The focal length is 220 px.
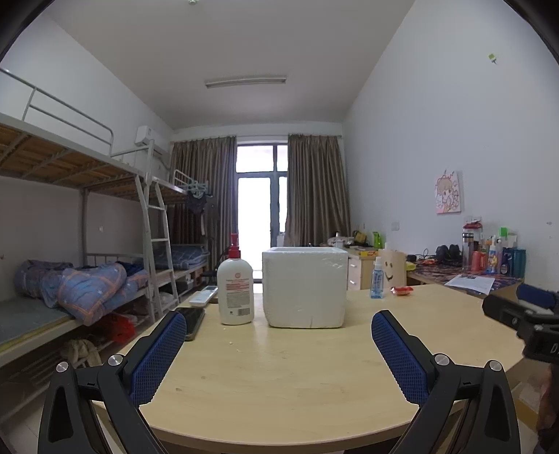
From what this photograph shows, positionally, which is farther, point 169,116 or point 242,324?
point 169,116

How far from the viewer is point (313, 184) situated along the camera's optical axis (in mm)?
3940

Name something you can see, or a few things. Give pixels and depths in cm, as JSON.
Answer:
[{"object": "white foam box", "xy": [305, 288], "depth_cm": 43.0}, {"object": "worktop", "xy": [295, 372], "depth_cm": 27.3}]

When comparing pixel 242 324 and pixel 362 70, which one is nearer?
pixel 242 324

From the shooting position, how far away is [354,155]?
349.3 centimetres

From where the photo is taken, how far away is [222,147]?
3.97 m

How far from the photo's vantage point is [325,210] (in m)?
3.91

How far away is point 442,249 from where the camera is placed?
117.1cm

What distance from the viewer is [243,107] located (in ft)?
11.56

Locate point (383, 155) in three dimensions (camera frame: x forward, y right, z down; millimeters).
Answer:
(2425, 1262, -886)

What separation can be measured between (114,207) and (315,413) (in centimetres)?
322.5

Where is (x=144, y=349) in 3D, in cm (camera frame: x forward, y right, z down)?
(6.9, -5.6, 4.9)

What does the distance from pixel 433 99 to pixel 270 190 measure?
3183mm

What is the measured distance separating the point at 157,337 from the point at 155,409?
20.0 centimetres

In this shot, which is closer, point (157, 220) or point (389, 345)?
point (389, 345)

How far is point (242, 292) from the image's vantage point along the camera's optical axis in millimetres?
454

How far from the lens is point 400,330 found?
0.08 m

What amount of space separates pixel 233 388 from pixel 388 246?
2055 millimetres
